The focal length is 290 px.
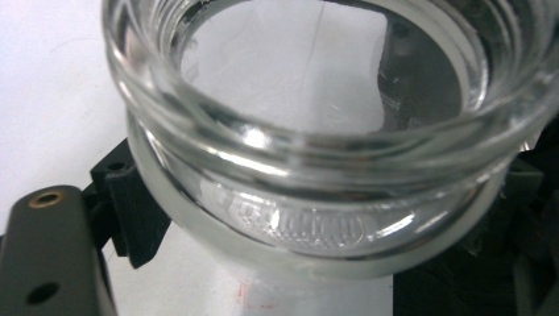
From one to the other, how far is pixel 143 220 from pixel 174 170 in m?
0.016

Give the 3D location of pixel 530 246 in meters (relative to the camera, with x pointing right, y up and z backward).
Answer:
(0.060, -0.021, -0.068)

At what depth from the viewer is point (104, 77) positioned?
29.1 cm

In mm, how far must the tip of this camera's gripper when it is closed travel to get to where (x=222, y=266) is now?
134

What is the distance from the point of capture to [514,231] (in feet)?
0.240

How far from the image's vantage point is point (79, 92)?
27.4 centimetres

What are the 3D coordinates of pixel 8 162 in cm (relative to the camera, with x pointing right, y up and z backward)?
(-21.5, -0.3, -22.5)

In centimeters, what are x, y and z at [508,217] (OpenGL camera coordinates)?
(6.1, -1.6, -7.5)

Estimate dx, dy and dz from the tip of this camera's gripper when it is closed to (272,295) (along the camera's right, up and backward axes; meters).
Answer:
(-0.010, -0.100, -0.090)

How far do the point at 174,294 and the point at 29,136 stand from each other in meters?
0.187

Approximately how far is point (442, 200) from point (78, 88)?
323 millimetres

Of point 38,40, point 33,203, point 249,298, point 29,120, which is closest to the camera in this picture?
point 33,203

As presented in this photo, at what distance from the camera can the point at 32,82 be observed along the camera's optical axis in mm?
275

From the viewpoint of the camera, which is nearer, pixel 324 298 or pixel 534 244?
pixel 534 244

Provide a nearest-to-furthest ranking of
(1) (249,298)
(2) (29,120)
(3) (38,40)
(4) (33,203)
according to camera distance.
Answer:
(4) (33,203) < (1) (249,298) < (2) (29,120) < (3) (38,40)

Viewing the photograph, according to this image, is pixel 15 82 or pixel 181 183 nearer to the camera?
pixel 181 183

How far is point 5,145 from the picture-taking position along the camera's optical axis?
23.3cm

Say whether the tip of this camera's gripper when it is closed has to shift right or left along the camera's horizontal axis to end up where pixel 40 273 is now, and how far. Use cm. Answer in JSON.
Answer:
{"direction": "left", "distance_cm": 4.8}

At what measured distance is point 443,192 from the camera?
7.6 cm

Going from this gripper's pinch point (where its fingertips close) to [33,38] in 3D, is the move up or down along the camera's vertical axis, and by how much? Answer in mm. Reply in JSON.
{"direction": "up", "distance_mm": 126}

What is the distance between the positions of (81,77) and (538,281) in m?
0.358

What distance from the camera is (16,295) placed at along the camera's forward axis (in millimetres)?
47

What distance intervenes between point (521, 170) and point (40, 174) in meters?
0.293

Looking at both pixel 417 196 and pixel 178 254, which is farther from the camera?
pixel 178 254

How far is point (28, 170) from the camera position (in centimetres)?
22.4

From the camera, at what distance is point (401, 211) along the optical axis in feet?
0.245
